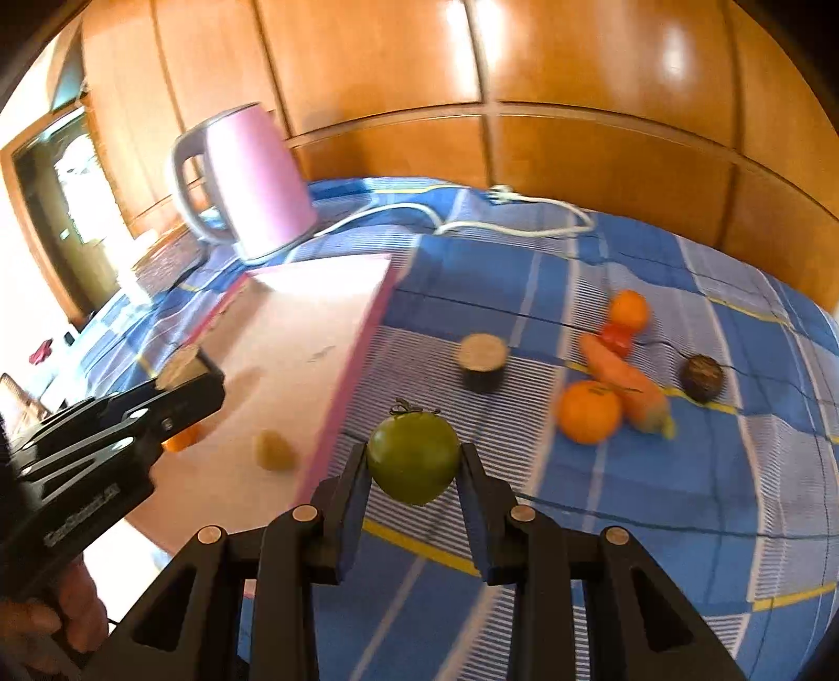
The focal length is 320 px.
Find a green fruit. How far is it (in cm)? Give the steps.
Pixel: (415, 448)
Edge pixels: (385, 492), (441, 417)
Size in pixels = √((441 − 385)² + (492 − 417)²) = 94 px
Physical size ≈ 3.4 cm
Distance = focal length × physical size ÷ size in pixels = 320 × 3.4 ÷ 94 = 11.6 cm
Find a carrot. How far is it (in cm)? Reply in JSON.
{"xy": [645, 403], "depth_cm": 16.1}
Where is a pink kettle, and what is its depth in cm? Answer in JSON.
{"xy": [255, 185], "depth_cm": 35.0}
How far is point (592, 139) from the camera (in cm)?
31.4
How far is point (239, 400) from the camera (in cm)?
23.6
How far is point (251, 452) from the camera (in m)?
0.201
